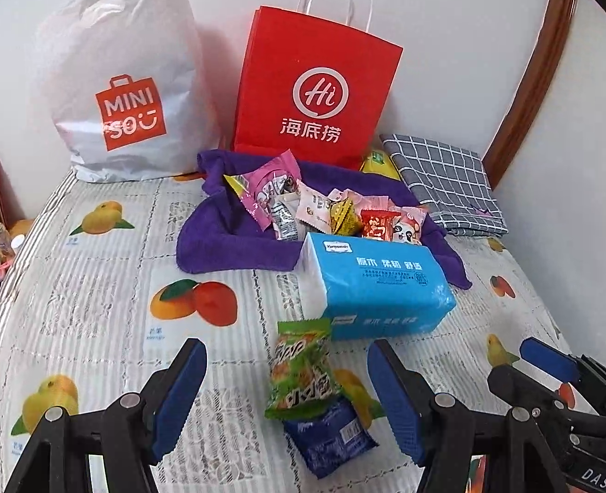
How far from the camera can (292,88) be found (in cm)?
36.8

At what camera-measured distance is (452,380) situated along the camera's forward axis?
25.2cm

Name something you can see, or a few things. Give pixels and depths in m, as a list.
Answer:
- red paper bag (315,88): 0.373 m
- blue tissue pack (375,286): 0.243 m
- green snack bag (304,372): 0.186 m
- purple towel (218,245): 0.269 m
- grey checked cloth (445,180): 0.563 m
- blue packet (329,439): 0.163 m

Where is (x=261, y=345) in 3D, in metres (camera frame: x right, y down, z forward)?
(-0.036, 0.086, 0.235)

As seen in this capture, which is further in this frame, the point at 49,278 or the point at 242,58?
the point at 242,58

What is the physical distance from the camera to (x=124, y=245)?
0.895 feet

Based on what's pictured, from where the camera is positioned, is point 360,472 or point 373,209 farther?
point 373,209

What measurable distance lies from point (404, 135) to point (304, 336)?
51.7 cm

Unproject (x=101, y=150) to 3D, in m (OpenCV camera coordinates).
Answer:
(-0.273, -0.140, 0.303)

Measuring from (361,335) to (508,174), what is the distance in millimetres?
718

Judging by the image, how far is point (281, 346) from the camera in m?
0.216

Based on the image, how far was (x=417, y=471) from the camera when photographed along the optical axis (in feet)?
0.560

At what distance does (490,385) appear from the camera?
12.2 cm

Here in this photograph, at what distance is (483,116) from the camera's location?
0.577m

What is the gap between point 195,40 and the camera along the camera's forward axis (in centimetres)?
28.0

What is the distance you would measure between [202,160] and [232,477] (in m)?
0.385

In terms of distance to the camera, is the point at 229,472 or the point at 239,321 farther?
the point at 239,321

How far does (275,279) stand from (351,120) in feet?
0.953
